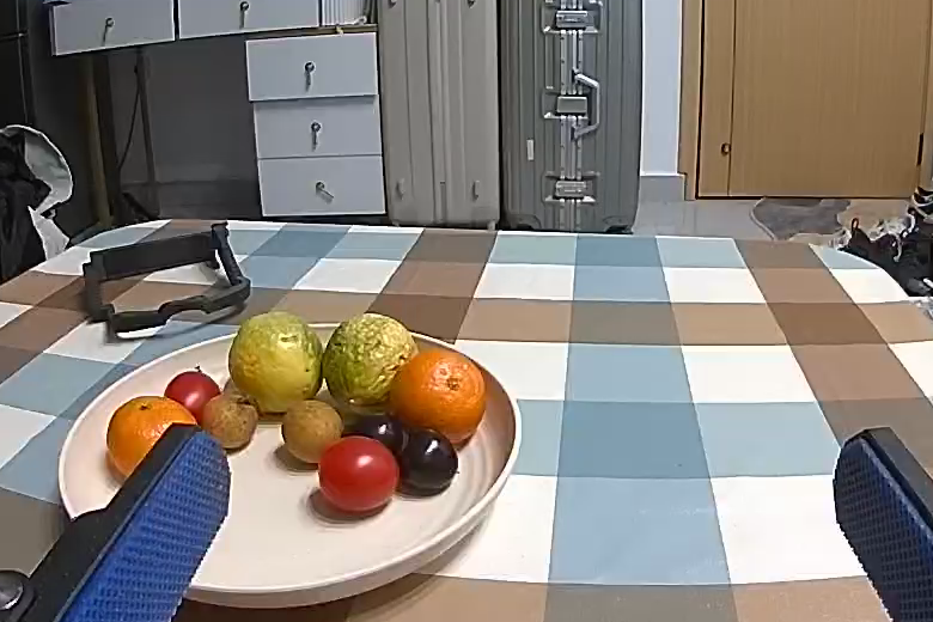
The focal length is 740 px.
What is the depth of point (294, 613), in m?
0.218
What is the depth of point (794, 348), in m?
0.410
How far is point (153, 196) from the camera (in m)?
2.243
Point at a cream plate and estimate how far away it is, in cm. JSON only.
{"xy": [281, 547], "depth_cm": 24.7}
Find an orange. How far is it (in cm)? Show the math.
Position in the image: (440, 385)
Edge pixels: (397, 374), (483, 409)
Apparent size = √((483 - 397)² + (409 - 374)²) = 93 px
Physical size ≈ 3.9 cm
Depth = focal length × physical size / apparent size = 740 × 3.9 / 93 = 31.0 cm
